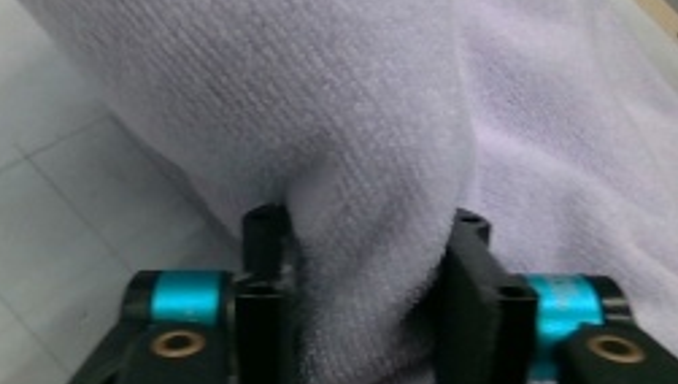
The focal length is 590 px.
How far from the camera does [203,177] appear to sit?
0.089 metres

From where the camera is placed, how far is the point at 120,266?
0.104m

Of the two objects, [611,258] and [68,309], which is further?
[611,258]

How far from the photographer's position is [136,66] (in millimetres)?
74

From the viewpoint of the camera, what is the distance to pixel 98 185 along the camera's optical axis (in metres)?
0.110

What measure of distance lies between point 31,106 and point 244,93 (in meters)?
0.061

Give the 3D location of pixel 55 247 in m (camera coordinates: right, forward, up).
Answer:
(-0.050, 0.100, -0.010)

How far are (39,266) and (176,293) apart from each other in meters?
0.037

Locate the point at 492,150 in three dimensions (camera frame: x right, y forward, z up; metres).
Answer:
(0.034, 0.135, 0.009)

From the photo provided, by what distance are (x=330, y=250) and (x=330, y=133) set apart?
1.6 centimetres

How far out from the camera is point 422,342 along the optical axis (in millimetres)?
89

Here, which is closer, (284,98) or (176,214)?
(284,98)

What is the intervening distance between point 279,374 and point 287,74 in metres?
0.037

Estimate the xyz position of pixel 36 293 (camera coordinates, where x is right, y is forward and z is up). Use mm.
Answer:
(-51, 94, -17)

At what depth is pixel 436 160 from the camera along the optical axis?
8.3 cm

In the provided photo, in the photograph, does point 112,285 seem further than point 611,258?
No

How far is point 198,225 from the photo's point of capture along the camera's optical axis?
0.116 metres

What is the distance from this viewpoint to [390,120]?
79 mm

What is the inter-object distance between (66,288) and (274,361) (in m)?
0.049

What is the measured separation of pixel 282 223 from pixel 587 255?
0.081 meters

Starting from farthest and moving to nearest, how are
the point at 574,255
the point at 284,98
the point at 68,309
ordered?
the point at 574,255 > the point at 68,309 > the point at 284,98

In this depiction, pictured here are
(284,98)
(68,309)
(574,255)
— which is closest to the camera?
(284,98)

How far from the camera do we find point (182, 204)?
116 mm
